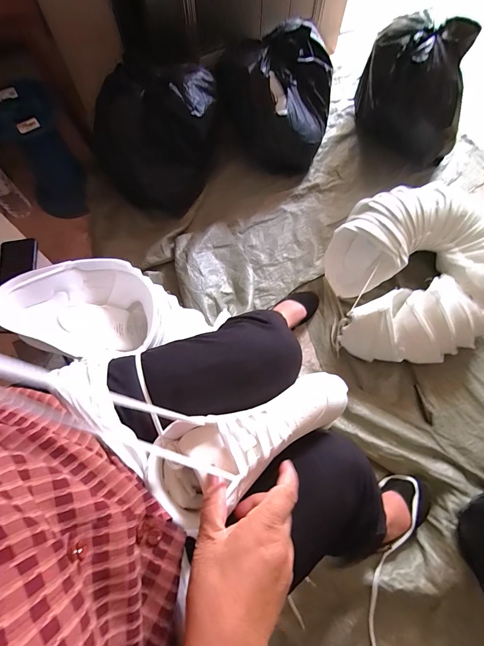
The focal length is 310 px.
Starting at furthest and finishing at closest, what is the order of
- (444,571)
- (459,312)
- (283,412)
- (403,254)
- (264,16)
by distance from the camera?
(264,16) > (403,254) > (459,312) > (444,571) > (283,412)

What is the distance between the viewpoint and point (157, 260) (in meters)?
0.935

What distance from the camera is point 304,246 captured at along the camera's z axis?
99.7 centimetres

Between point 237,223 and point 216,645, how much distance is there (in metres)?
0.959

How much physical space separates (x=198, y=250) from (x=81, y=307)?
49.1 cm

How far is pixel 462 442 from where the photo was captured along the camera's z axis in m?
0.792

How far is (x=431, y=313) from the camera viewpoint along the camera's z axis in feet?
2.502

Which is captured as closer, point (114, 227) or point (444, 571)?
point (444, 571)

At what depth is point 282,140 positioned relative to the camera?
1.003 m

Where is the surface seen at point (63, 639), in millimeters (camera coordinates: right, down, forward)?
(-96, 170, 168)

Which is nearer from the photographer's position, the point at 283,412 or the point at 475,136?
the point at 283,412

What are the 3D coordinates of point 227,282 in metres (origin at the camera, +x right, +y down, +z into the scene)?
(-0.043, -0.123, 0.938)

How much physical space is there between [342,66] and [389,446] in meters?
1.458

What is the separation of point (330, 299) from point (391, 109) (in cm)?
64.1

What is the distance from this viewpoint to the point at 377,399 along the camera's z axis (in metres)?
0.822

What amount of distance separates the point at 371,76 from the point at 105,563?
4.386ft

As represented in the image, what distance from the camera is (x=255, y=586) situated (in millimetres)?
234

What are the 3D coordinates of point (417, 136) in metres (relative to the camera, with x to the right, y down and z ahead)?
(0.553, -0.589, 0.988)

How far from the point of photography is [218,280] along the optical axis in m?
0.922

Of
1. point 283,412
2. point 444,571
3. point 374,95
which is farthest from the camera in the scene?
point 374,95

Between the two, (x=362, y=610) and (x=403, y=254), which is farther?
(x=403, y=254)

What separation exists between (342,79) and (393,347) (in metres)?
1.142

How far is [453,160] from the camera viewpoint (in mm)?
1143
